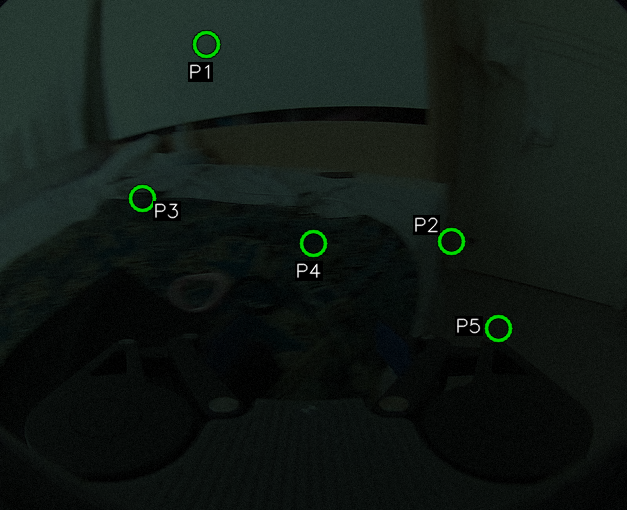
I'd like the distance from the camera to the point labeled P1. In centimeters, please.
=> Estimated at 66.0 cm.
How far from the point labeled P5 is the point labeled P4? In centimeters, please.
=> Looks like 84.2 cm.
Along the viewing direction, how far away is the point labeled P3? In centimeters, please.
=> That's 45.9 cm.
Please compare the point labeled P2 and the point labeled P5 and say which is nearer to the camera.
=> The point labeled P5 is closest.
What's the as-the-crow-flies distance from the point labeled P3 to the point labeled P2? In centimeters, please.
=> The distance is about 106.8 cm.
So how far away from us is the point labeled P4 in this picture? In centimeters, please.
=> It's 30.4 cm away.
